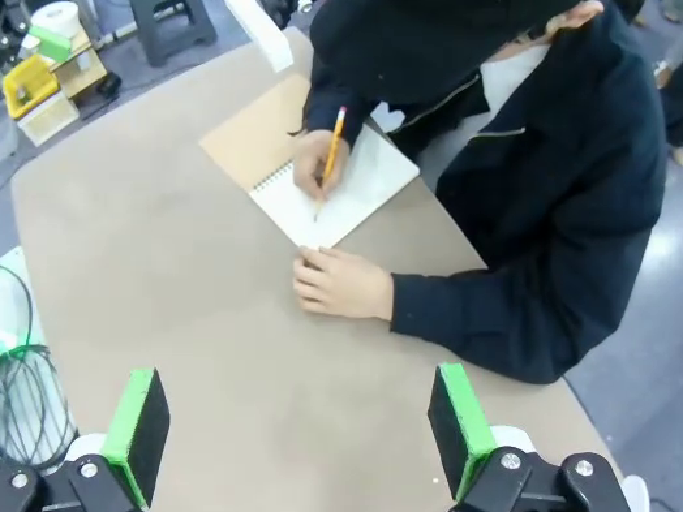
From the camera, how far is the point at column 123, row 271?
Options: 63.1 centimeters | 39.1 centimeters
63.1 centimeters

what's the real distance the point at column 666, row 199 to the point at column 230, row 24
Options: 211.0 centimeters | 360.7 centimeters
211.0 centimeters

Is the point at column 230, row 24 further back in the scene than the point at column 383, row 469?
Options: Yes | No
Yes

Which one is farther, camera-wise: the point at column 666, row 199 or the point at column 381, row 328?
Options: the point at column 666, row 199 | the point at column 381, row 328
the point at column 666, row 199

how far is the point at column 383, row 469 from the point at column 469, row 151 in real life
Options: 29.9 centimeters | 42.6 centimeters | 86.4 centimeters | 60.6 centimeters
42.6 centimeters

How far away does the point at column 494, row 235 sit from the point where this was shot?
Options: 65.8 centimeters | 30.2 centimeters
65.8 centimeters

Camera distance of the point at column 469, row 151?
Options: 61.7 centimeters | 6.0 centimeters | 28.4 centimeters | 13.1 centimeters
61.7 centimeters

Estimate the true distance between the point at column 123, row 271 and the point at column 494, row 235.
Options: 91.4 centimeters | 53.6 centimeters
53.6 centimeters

